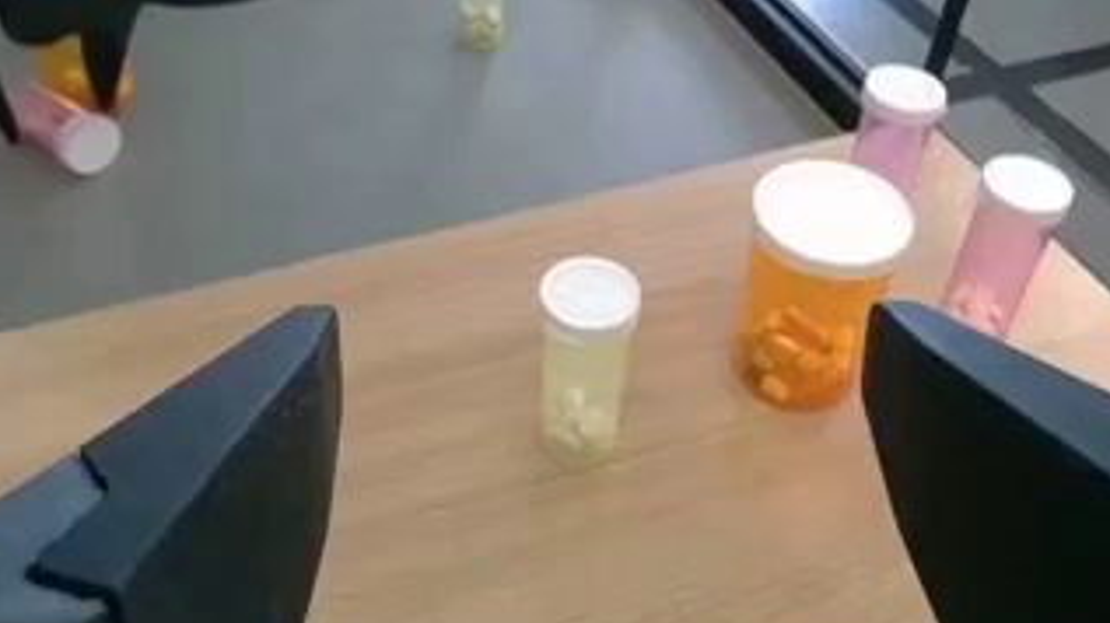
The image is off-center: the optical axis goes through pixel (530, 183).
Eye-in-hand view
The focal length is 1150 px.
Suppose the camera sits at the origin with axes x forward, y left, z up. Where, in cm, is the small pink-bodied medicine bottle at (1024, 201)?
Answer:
33.3, -14.8, -0.8
